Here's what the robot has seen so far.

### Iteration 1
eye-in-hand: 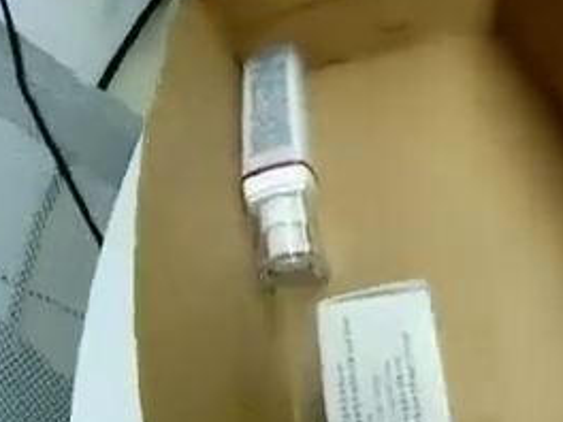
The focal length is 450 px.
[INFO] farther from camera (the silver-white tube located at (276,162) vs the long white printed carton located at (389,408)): silver-white tube

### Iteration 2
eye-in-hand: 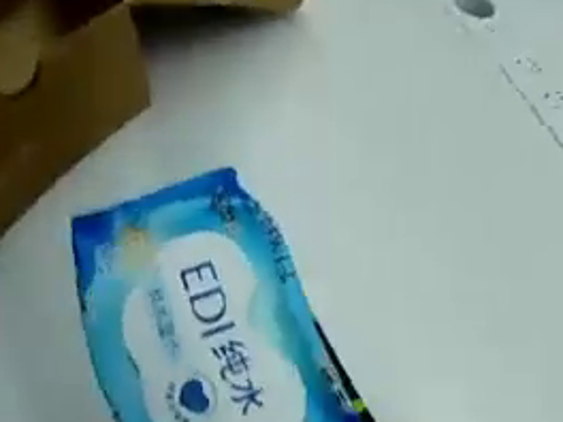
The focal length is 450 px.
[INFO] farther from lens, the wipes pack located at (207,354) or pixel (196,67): pixel (196,67)
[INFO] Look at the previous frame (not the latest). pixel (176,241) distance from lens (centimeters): 12.7
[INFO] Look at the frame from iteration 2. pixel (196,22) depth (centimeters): 36.6

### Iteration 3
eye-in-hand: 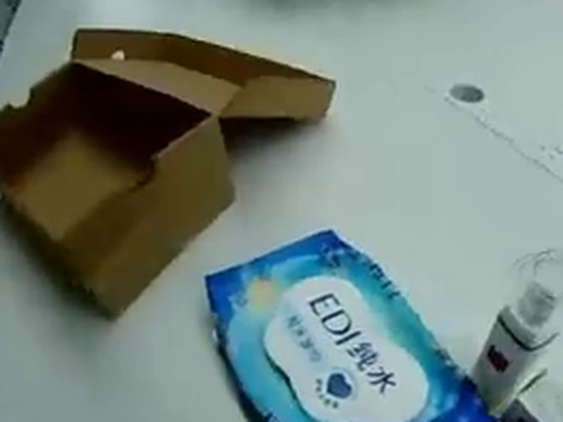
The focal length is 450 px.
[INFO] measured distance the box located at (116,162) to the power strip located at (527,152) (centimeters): 43.8
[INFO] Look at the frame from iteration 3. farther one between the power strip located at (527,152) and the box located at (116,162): box

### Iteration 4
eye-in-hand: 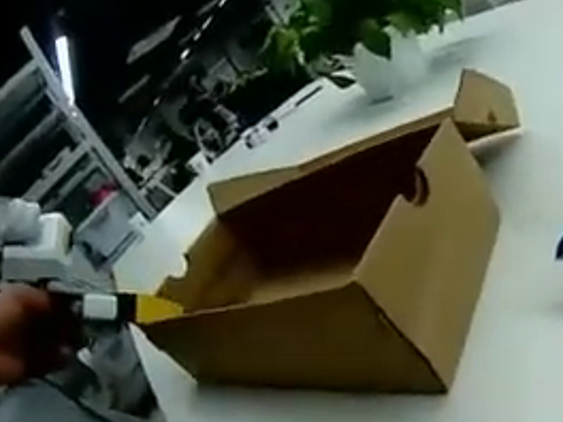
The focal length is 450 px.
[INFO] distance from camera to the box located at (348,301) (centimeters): 20.4
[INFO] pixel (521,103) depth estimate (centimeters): 44.9

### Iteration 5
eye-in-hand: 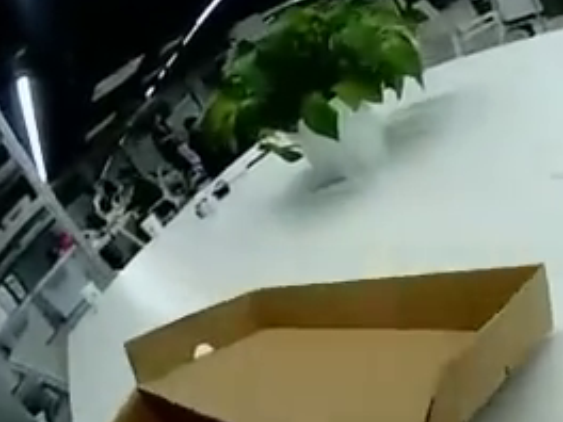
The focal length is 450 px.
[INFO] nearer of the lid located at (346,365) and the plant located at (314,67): lid
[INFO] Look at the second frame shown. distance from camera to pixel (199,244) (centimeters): 22.9
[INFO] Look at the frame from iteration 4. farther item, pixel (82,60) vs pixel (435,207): pixel (82,60)
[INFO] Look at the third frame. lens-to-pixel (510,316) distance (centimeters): 19.0
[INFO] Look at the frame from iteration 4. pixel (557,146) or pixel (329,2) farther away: pixel (329,2)
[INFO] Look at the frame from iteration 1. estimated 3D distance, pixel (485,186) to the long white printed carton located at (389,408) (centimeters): 12.0
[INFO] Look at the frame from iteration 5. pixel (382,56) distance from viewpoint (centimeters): 63.2
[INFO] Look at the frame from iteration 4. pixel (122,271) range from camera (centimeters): 140.9
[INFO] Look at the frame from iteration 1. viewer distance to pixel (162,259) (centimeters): 11.7
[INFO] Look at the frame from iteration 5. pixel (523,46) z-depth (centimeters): 82.7
